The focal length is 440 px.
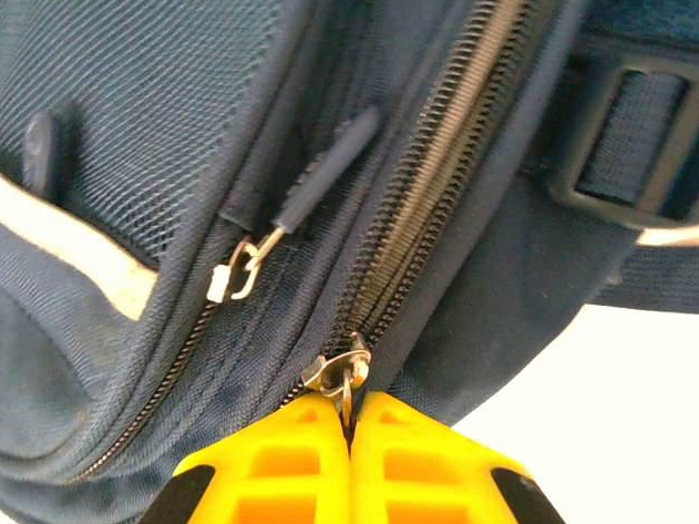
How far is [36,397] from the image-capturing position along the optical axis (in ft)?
0.371

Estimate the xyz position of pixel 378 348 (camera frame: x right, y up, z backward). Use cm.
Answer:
(0.6, -1.8, -8.9)

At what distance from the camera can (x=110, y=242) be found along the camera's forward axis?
0.095 m

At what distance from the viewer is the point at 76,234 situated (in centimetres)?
9.9

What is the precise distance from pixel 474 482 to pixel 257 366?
0.046m

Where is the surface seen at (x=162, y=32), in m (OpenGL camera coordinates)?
(-0.039, 0.048, -0.090)

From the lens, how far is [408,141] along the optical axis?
76 mm

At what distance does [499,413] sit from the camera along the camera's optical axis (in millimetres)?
181

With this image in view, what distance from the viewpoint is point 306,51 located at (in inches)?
3.07

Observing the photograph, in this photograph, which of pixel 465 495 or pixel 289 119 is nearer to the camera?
pixel 465 495

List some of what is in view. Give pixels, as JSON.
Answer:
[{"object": "main zipper", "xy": [437, 184]}]

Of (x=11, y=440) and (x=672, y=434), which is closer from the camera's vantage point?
(x=11, y=440)

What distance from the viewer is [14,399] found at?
0.377 feet

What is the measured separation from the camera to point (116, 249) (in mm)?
94

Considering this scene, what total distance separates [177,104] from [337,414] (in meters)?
0.069

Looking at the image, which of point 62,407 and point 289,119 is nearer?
point 289,119
